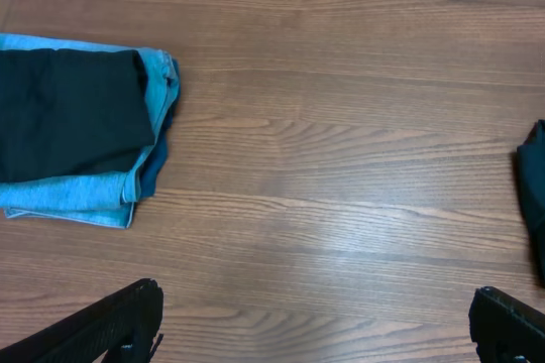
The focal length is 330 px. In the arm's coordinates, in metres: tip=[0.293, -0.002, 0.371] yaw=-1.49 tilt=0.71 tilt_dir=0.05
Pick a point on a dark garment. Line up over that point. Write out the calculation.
Dark garment: at (74, 129)
Spot straight below the gripper: (309, 272)
Gap right in the picture ≈ -0.292 m
Gap up in the picture ≈ 0.166 m
Picture right, in the arm's axes = (cos(yaw), sin(yaw)) = (cos(-1.49), sin(-1.49)) = (0.081, -0.997)
Picture up, in the arm's axes = (-sin(yaw), cos(yaw)) = (0.997, 0.081)
Move = gap right · picture right + gap up · picture up = -0.292 · (0.081, -0.997) + 0.166 · (0.997, 0.081) = (0.142, 0.305) m
New position = tip + move = (0.293, -0.002) + (0.142, 0.305) = (0.435, 0.303) m
Distance to move = √(0.142² + 0.305²) = 0.336 m
Already lined up (within 0.02 m)? 0.336 ≥ 0.02, so no
